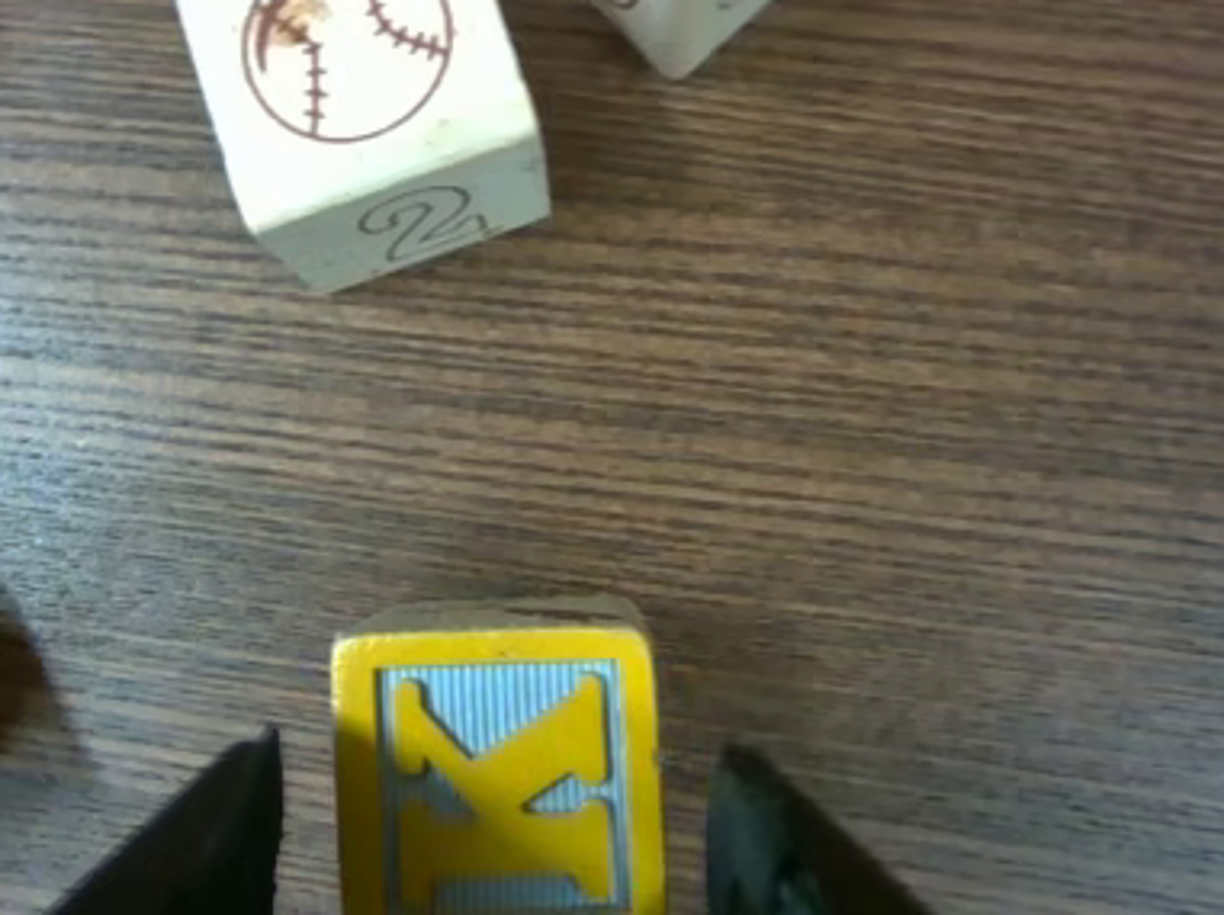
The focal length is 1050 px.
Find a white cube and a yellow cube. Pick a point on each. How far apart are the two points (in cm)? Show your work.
White cube: pixel (345, 24), depth ≈ 10.3 cm
Yellow cube: pixel (493, 691), depth ≈ 9.5 cm
Gap across the image ≈ 6.5 cm
Depth gap = 10.3 - 9.5 = 0.8 cm
Total distance = sqrt(gap across the image^2 + depth gap^2) = sqrt(6.5^2 + 0.8^2) = 6.5 cm
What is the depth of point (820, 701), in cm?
12.2
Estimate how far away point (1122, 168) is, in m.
0.125
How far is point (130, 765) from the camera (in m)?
0.129
